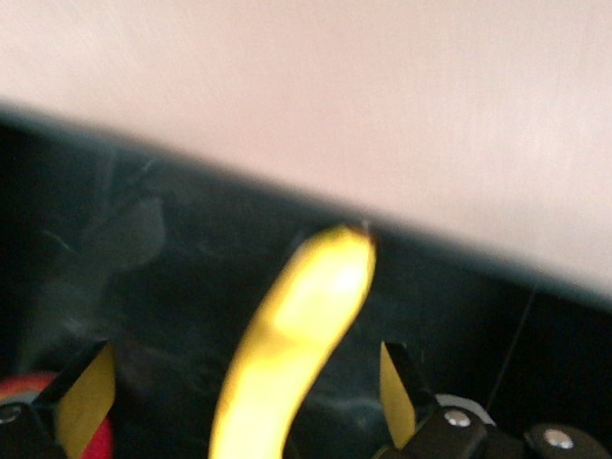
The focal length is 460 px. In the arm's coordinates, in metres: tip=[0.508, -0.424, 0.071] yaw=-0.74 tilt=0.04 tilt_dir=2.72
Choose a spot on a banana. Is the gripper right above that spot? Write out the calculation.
Banana: pixel (290, 355)
Spot straight below the gripper: (257, 320)
Gap right in the image ≈ 0.015 m
Gap up in the image ≈ -0.012 m
Image right, in the arm's axes = (cos(yaw), sin(yaw)) = (cos(-0.74), sin(-0.74)) = (0.738, -0.674)
Image up, in the arm's axes = (-sin(yaw), cos(yaw)) = (0.674, 0.738)
Move = gap right * image right + gap up * image up = 0.015 * (0.738, -0.674) + (-0.012) * (0.674, 0.738) = (0.003, -0.019) m
New position = tip + move = (0.508, -0.424) + (0.003, -0.019) = (0.511, -0.443) m
Length of the move = sqrt(0.003^2 + (-0.019)^2) = 0.019 m
Lined up (within 0.02 m)? 0.019 < 0.02, so yes
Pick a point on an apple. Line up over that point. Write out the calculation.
Apple: pixel (13, 393)
Spot straight below the gripper: (257, 320)
Gap right in the image ≈ -0.115 m
Gap up in the image ≈ -0.033 m
Image right, in the arm's axes = (cos(yaw), sin(yaw)) = (cos(-0.74), sin(-0.74)) = (0.738, -0.674)
Image up, in the arm's axes = (-sin(yaw), cos(yaw)) = (0.674, 0.738)
Move = gap right * image right + gap up * image up = -0.115 * (0.738, -0.674) + (-0.033) * (0.674, 0.738) = (-0.107, 0.053) m
New position = tip + move = (0.508, -0.424) + (-0.107, 0.053) = (0.401, -0.371) m
Length of the move = sqrt((-0.107)^2 + 0.053^2) = 0.119 m
Lined up already (within 0.02 m)? 0.119 >= 0.02, so no
